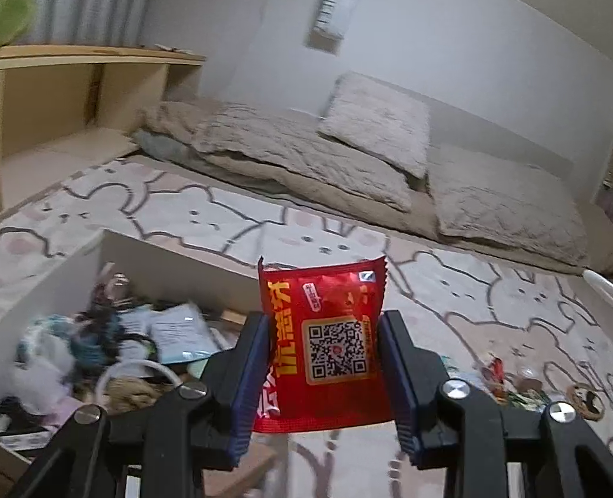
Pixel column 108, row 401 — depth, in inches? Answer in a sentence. The distance between the lens and pixel column 108, row 401 is 10.0 inches.
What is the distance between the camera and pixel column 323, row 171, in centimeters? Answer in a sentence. Seen from the camera, pixel column 323, row 171 lies at a depth of 103.1 centimeters.
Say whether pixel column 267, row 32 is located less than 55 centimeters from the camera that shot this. No.
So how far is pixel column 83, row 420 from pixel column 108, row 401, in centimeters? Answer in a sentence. The actual distance between pixel column 83, row 420 and pixel column 108, row 401 is close to 24.0 centimeters.
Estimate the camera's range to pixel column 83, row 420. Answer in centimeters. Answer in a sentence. The z-distance from the camera to pixel column 83, row 420 is 6.5 centimeters.
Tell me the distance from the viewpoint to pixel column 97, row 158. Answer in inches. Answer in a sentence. Measured from the camera, pixel column 97, row 158 is 31.9 inches away.
